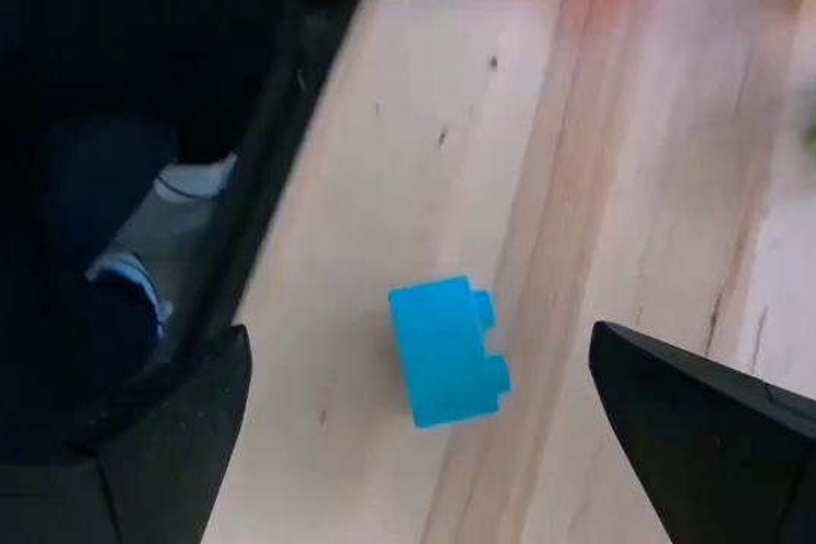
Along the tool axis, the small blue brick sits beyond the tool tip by 8mm.
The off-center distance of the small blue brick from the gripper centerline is 3mm to the right.
